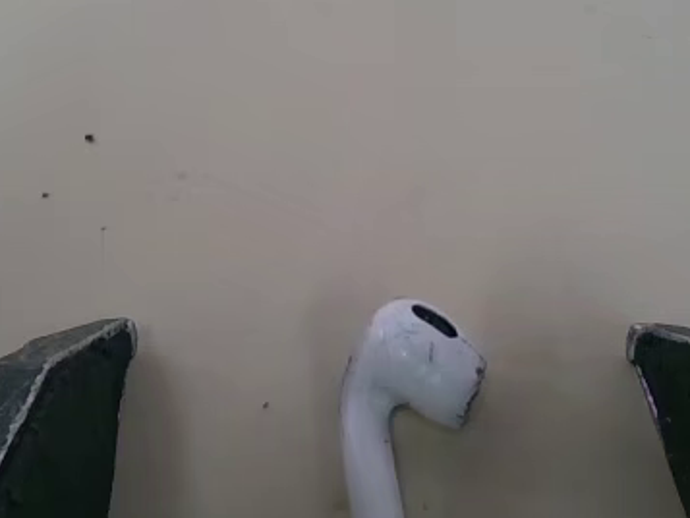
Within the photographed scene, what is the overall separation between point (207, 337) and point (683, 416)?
0.201 ft

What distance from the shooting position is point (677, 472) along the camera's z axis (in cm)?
9.0

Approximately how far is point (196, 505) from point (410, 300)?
0.123 ft

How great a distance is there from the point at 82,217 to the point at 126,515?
0.143 feet

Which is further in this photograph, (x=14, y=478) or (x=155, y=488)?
(x=155, y=488)

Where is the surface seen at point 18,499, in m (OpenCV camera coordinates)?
(-0.029, 0.021, 0.066)

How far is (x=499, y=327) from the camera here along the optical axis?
106 mm

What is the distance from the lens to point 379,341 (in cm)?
9.4

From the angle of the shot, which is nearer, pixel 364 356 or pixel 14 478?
pixel 14 478

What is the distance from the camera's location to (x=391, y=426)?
99 mm

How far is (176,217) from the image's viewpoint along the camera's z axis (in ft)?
0.37

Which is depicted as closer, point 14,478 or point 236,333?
point 14,478

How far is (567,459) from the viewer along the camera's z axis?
9.7 centimetres

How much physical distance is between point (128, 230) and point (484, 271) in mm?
52

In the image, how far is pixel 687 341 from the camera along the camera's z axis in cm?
8.7

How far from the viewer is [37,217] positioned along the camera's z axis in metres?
0.11

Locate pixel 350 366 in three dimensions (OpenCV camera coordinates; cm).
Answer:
(0.1, 1.4, 9.8)

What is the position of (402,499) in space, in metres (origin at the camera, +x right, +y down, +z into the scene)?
(0.007, 0.030, 0.094)

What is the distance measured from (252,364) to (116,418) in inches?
0.75

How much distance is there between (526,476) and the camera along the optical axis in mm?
96
